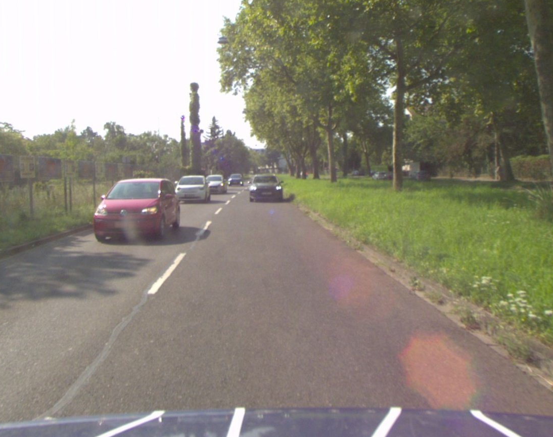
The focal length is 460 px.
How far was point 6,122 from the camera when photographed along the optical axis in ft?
150

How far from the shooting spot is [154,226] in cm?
1042

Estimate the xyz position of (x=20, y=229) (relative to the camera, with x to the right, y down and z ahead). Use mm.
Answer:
(-6550, 287, 11243)

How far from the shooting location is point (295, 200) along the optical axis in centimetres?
2515

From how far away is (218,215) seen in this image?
17.9 m

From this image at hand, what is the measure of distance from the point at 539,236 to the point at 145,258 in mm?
7434

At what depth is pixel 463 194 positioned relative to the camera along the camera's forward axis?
16139mm

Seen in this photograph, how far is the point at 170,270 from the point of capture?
7963 millimetres

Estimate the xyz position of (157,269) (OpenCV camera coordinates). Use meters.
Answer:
(-2.13, 0.89, 8.05)

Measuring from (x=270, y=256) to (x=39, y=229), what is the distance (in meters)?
6.55

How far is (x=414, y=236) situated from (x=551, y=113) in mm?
3862

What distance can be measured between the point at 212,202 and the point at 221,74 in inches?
471

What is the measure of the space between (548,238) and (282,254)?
4.67 metres

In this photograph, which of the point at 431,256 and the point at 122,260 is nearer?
the point at 431,256

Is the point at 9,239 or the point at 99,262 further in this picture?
the point at 9,239

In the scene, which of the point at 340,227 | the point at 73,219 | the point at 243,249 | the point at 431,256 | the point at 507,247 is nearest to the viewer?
the point at 431,256

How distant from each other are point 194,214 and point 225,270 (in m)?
10.9

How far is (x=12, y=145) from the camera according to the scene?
1450 inches

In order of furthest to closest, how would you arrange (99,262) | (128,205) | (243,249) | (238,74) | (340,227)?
(238,74) > (340,227) > (128,205) > (243,249) > (99,262)

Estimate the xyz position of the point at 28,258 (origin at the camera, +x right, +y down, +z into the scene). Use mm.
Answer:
(-5252, 840, 9362)

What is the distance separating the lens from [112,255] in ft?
31.5

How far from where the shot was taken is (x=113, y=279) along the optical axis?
24.1 ft

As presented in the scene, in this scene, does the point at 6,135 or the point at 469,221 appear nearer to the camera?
the point at 469,221
